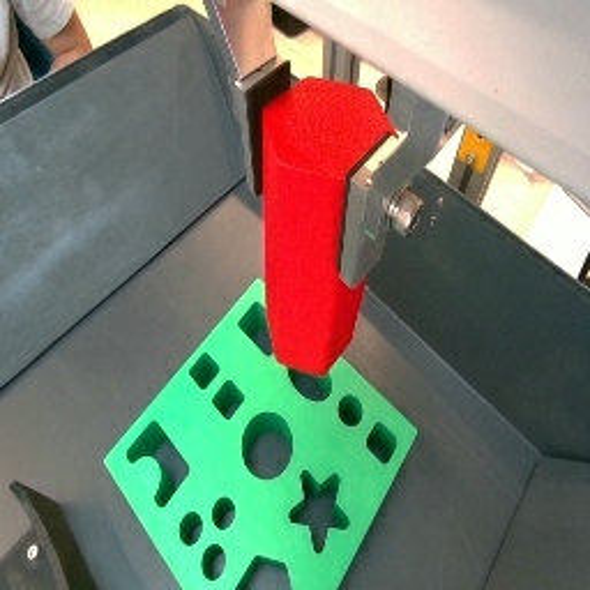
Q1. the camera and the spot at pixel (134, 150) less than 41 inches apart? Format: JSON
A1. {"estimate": true}

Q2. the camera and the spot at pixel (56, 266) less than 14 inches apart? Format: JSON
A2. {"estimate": false}

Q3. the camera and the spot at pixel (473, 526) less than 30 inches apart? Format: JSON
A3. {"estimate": true}

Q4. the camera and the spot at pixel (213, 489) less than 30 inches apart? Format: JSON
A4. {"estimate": true}

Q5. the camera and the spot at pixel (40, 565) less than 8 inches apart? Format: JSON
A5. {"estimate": false}

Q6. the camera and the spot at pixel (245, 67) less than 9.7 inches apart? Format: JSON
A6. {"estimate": true}

